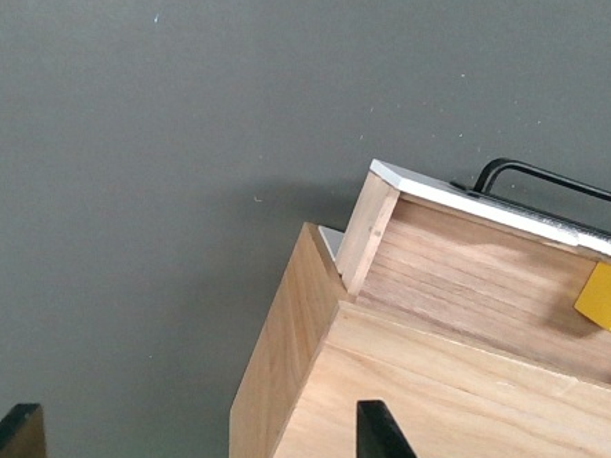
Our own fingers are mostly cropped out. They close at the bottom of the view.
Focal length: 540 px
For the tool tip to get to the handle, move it 26.4 cm to the right, 7.9 cm up and 24.5 cm forward.
